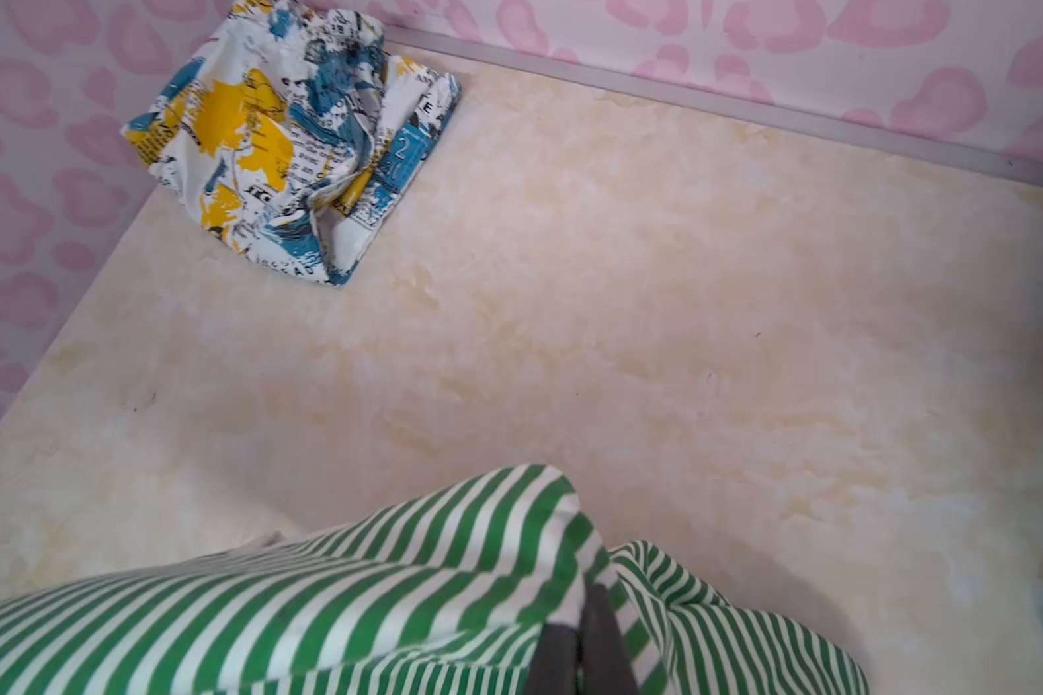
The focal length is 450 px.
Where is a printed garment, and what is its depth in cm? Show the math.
Pixel: (288, 135)
Endpoints: (214, 233), (369, 16)
Size in pixels = √((369 - 214)² + (233 - 16)²) = 267 px
True size ≈ 25.2 cm
Distance = focal length · true size / size in pixels = 450 · 25.2 / 267 = 42.5 cm
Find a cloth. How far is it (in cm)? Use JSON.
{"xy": [314, 659], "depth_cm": 10.0}
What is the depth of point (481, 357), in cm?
36.5
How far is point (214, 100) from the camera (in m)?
0.45
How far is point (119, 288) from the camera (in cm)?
46.6
